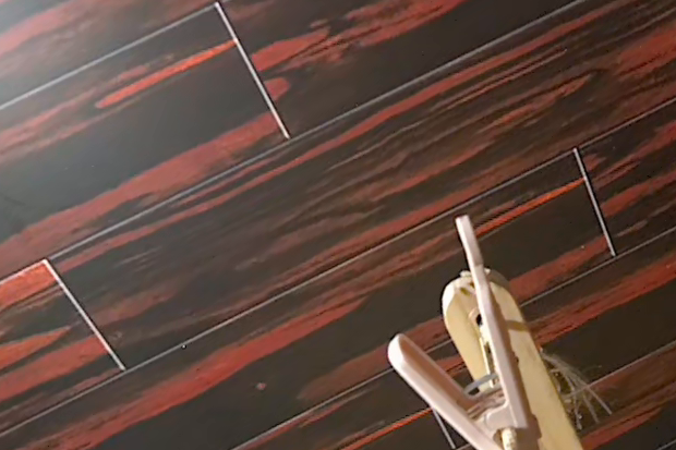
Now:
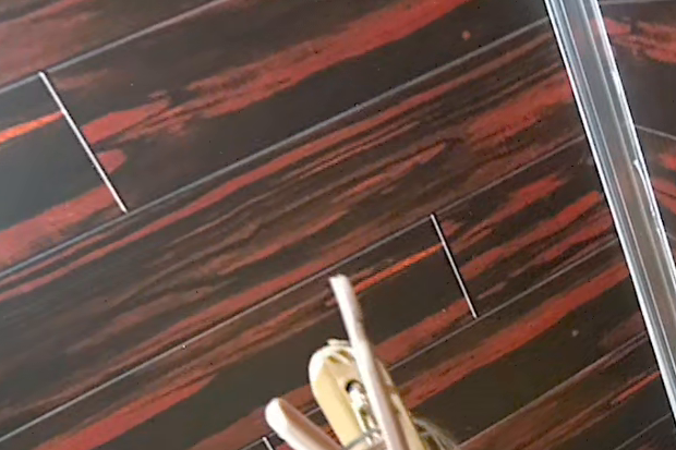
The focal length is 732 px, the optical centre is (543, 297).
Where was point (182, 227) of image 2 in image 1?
[337, 154]
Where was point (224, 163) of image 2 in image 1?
[376, 92]
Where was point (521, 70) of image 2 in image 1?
out of view
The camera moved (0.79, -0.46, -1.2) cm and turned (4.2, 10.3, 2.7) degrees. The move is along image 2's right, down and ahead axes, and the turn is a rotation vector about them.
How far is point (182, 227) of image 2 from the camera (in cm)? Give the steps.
Match in image 1: (337, 154)
Lens distortion: small, but non-square pixels can throw off triangulation
Depth ≈ 63.6 cm
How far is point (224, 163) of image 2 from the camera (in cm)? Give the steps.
Match in image 1: (376, 92)
Lens distortion: small, but non-square pixels can throw off triangulation
Depth ≈ 63.6 cm
